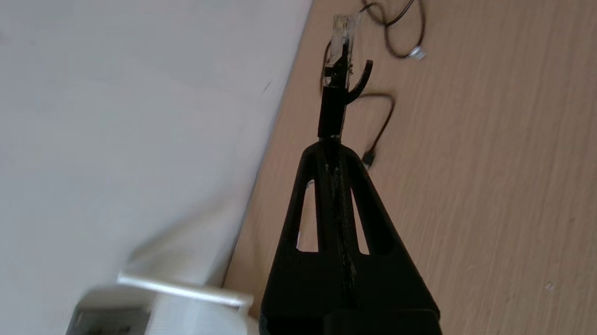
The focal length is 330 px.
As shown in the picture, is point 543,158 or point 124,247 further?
point 124,247

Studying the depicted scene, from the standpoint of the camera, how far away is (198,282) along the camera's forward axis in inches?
18.55

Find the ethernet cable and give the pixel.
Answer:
[342, 33]

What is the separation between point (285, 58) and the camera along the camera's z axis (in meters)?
0.532

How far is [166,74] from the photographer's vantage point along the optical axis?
0.409 meters

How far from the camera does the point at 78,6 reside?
341mm

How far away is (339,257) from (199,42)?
423 millimetres

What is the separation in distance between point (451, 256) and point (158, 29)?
0.408 m

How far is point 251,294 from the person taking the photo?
446 mm

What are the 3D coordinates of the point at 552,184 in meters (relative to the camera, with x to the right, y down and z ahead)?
(0.210, 0.014, 0.269)

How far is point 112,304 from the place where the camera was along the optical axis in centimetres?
39.6

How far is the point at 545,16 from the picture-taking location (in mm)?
310

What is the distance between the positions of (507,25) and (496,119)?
103mm

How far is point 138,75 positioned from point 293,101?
0.219 metres

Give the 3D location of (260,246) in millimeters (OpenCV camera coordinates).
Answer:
(-54, 113, 467)

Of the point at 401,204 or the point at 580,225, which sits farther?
the point at 401,204

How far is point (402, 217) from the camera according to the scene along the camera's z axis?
345 millimetres

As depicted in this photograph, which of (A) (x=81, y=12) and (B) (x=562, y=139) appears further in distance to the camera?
(A) (x=81, y=12)
